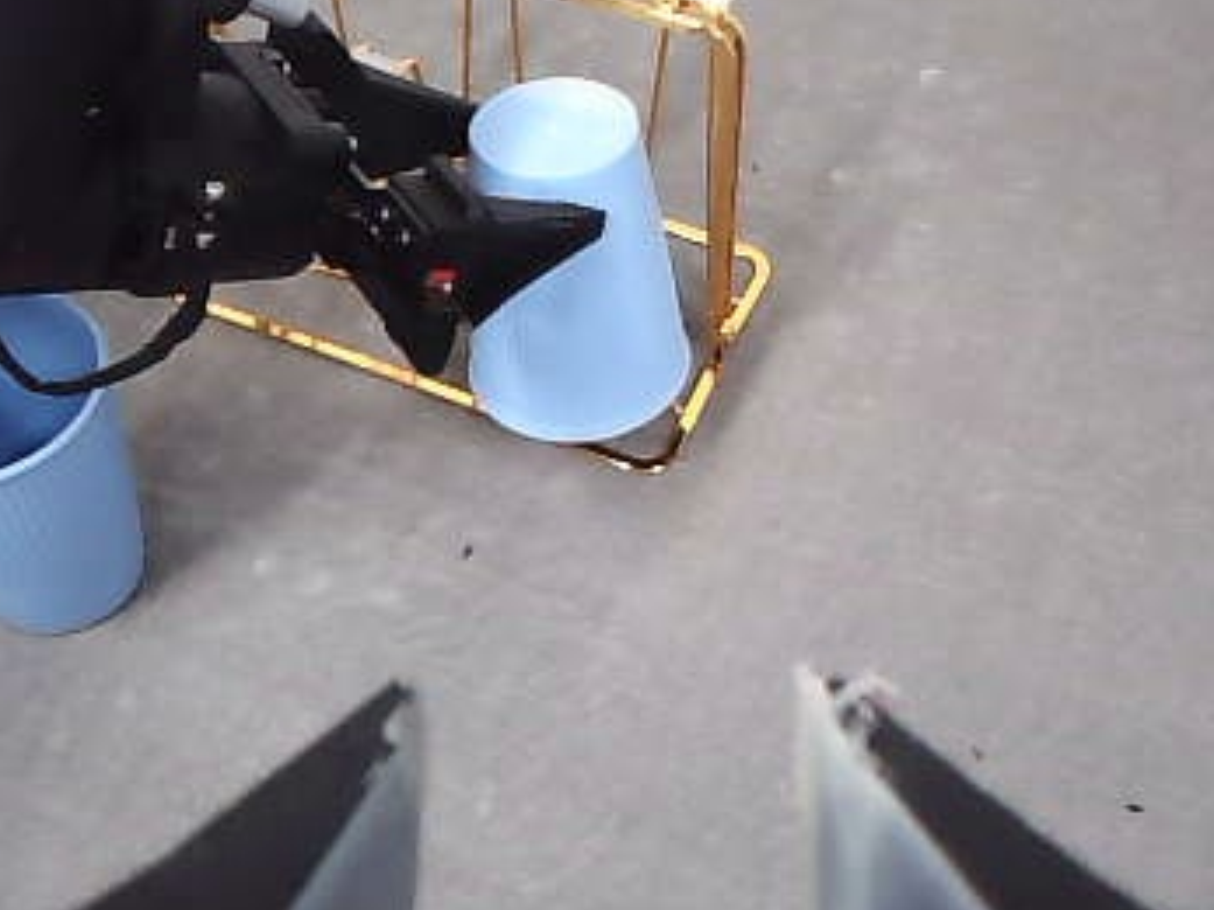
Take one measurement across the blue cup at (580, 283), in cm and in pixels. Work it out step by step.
Real span ≈ 12.5 cm
Edge pixels: (580, 78), (580, 439)
Span in pixels = 439 - 78 = 361 px
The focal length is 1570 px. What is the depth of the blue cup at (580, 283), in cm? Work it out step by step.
Distance from the camera = focal length · real span / span in pixels = 1570 · 12.5 / 361 = 54.4 cm
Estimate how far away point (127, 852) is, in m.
0.51
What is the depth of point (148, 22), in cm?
36.4
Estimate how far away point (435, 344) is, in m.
0.48
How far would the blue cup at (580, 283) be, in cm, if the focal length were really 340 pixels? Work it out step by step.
Distance from the camera = focal length · real span / span in pixels = 340 · 12.5 / 361 = 11.8 cm
